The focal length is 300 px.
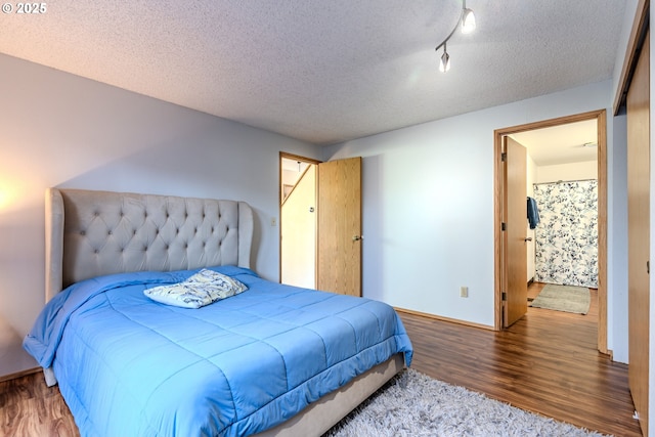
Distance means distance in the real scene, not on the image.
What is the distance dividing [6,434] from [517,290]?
4.35 meters

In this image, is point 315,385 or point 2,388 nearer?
point 315,385

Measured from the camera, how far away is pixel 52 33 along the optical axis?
1.87m

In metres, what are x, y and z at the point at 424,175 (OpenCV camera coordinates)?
(1.20, -0.53, 3.68)

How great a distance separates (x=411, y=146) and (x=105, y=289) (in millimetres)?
3430

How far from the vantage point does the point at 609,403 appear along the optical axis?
186 centimetres

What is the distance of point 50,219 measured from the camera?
2.07 metres

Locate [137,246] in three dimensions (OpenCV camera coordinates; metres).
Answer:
(-1.66, 0.24, 2.58)

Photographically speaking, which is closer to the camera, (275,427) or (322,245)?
(275,427)

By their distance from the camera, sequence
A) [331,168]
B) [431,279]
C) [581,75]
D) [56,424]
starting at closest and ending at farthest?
[56,424] < [581,75] < [431,279] < [331,168]

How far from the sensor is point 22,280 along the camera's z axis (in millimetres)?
2164

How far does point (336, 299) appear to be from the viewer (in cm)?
216

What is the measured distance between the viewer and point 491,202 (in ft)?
10.4

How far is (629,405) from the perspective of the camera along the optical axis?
1833mm

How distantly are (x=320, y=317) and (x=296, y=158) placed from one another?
2.96 metres

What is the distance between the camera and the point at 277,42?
1982mm

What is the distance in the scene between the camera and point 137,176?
107 inches

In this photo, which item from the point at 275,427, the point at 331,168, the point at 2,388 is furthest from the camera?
the point at 331,168

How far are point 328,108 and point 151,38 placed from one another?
167cm

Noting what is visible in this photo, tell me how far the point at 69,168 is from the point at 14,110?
49cm

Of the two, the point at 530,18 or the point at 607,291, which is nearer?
the point at 530,18

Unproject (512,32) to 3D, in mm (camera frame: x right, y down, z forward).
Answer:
(1192, -1202, 1908)

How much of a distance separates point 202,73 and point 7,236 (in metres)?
1.84
